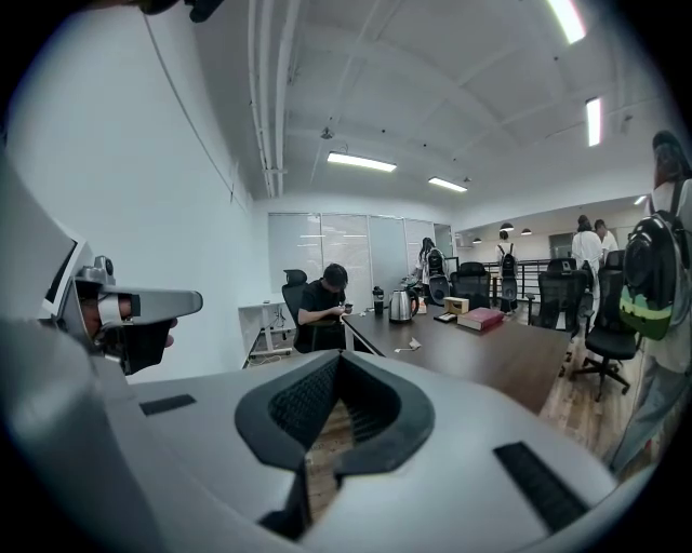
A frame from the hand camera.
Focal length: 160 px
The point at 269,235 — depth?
around 9.9 ft
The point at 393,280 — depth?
around 12.9 ft
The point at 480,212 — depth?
around 12.2 ft
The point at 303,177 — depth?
around 10.5 ft
